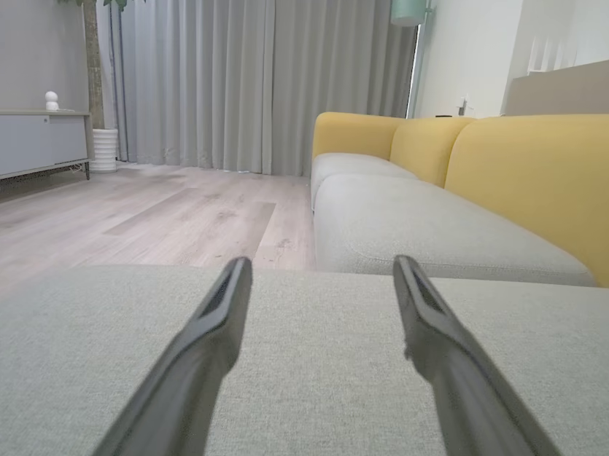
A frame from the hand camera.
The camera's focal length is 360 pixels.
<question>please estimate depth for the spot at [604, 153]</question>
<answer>The depth is 777 mm.</answer>
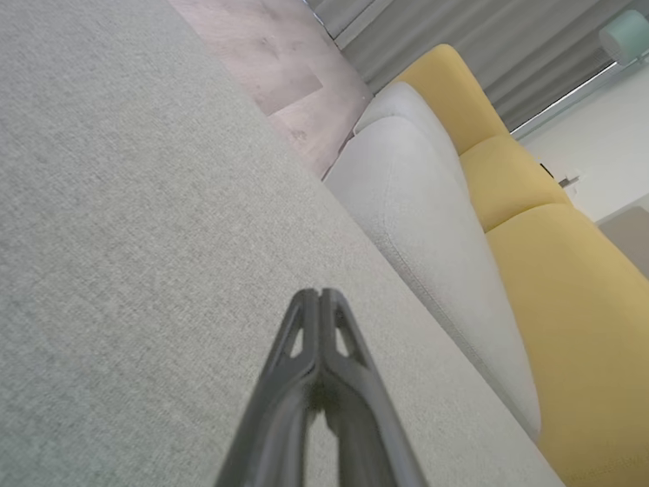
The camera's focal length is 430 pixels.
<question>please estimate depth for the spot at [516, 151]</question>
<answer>The depth is 2222 mm.</answer>
